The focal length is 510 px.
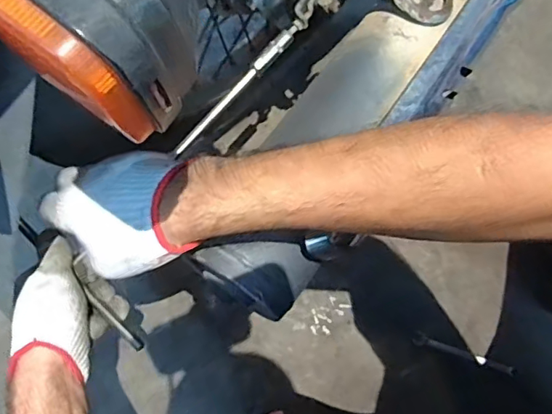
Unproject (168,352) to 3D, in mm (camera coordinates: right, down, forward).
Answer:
(-147, 201, 745)

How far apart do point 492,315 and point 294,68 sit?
0.48 m

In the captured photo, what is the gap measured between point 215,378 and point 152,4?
0.68 meters

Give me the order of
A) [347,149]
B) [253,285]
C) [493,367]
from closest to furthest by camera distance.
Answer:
[347,149] → [253,285] → [493,367]

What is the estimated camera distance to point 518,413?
0.71 m

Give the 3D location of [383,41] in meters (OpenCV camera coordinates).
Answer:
(0.095, -0.146, 0.432)

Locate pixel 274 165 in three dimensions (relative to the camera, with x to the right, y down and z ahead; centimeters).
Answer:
(0.0, -2.5, 30.2)

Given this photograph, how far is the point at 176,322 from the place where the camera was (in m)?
0.75

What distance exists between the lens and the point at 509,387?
2.375 feet

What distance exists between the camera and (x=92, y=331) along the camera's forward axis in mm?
455

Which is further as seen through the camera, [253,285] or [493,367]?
[493,367]

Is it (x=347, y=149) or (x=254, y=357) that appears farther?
(x=254, y=357)

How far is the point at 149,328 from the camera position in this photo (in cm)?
74.8

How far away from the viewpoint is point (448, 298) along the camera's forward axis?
75.3cm

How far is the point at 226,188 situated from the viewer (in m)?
0.30

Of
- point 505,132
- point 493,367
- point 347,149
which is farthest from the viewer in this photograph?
point 493,367

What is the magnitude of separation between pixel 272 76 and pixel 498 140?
0.57 metres

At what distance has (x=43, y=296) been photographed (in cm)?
41.9

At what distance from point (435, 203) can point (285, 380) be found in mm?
533

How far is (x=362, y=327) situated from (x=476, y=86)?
1.426 ft

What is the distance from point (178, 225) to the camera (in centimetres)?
31.5

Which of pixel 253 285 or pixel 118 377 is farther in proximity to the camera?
pixel 118 377

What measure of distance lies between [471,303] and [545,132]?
22.27 inches
